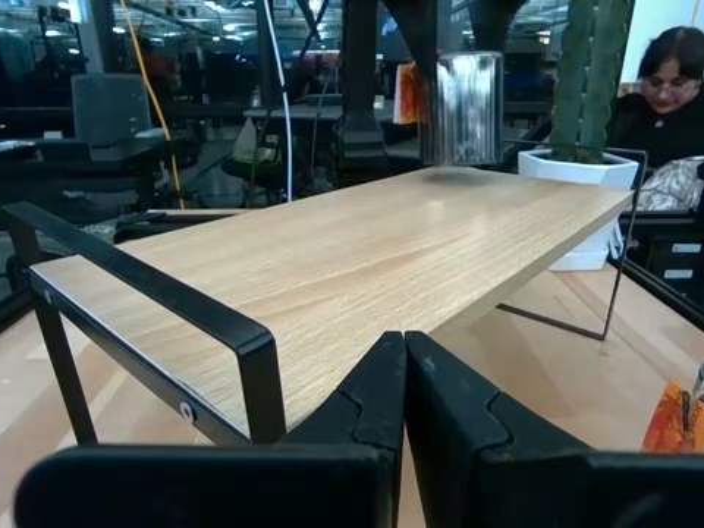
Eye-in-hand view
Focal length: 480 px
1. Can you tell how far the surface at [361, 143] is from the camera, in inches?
The depth is 26.3 in.
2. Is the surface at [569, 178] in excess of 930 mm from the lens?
no
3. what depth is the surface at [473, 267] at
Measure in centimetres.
I'd say 23.6 cm.
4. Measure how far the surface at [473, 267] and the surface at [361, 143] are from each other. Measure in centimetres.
I'd say 46.8 cm.
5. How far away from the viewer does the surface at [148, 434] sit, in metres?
Depth: 0.332 m.
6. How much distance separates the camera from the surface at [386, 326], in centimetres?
18.2 cm from the camera.
